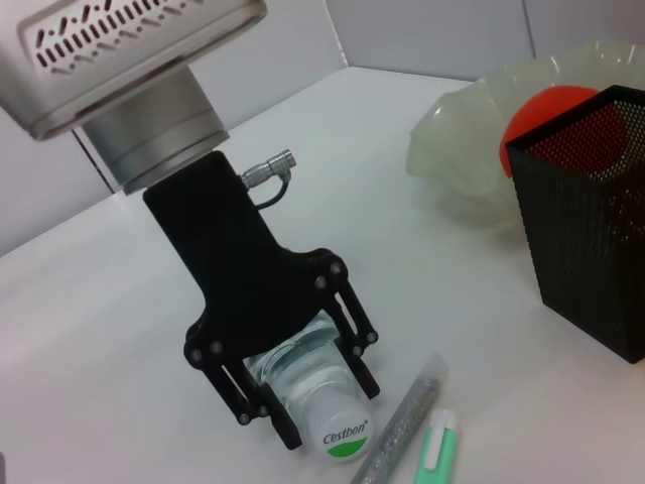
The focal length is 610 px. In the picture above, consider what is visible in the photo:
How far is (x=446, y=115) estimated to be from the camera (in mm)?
527

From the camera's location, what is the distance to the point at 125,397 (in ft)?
1.474

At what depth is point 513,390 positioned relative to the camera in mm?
325

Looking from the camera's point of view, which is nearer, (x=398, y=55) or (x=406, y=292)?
(x=406, y=292)

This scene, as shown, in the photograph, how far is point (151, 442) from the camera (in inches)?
15.69

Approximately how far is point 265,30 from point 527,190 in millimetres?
664

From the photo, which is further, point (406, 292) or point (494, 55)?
point (494, 55)

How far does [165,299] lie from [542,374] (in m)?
0.343

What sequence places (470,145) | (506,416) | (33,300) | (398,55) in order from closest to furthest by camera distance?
(506,416), (470,145), (33,300), (398,55)

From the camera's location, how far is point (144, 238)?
685 millimetres

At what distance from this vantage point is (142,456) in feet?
1.282

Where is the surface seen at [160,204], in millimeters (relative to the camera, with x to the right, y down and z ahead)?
(-72, -17, 260)

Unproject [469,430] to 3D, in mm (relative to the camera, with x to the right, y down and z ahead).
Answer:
(72, 96, 315)

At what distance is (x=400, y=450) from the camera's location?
1.021 feet

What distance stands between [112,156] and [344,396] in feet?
0.532

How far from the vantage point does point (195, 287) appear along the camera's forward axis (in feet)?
1.794

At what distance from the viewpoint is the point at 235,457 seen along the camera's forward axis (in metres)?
0.360

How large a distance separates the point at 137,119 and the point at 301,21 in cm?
71.5

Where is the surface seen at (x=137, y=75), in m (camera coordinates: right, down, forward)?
(-0.067, -0.059, 0.215)

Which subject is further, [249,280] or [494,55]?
[494,55]

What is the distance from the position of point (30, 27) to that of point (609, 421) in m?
0.290

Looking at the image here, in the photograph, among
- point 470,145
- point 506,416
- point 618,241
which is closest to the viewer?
point 618,241

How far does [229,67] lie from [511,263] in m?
0.598
